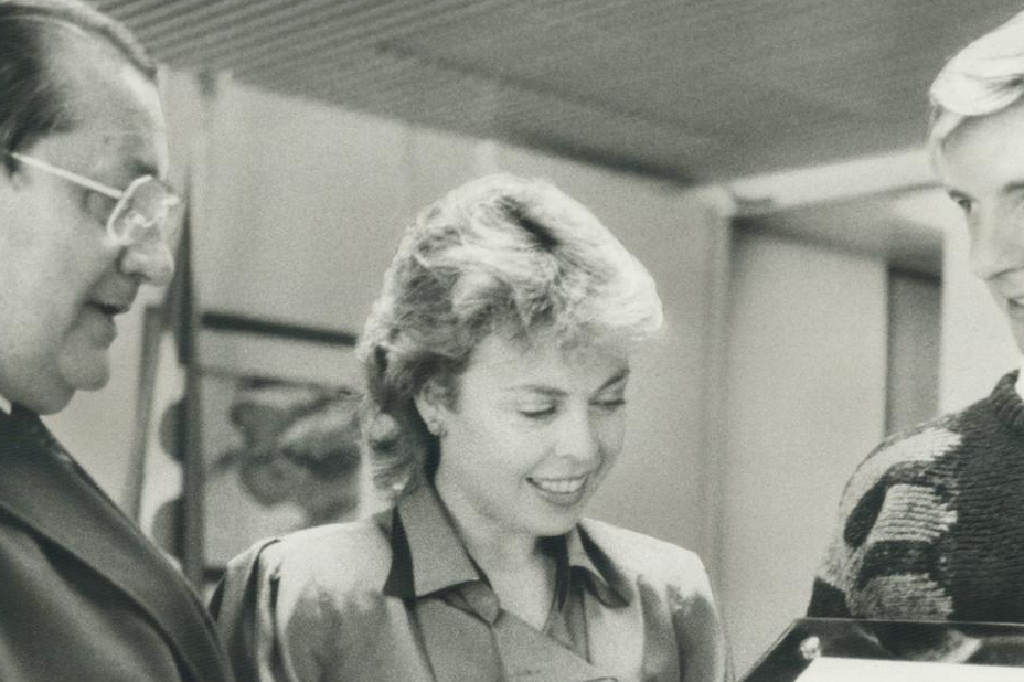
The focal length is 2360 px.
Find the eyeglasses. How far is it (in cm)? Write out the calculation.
Position in the image: (130, 204)
Opposite edges: (8, 152), (178, 224)
Apparent size = sqrt((178 - 8)**2 + (224 - 152)**2) = 185 px
Physical size ~ 10.4 cm
Distance = focal length * physical size / apparent size = 2360 * 10.4 / 185 = 132.7 cm
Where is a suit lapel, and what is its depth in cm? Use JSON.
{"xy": [22, 480], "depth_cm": 131.4}
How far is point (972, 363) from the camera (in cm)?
169.4
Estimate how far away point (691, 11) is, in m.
1.772
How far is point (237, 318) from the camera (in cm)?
187.8
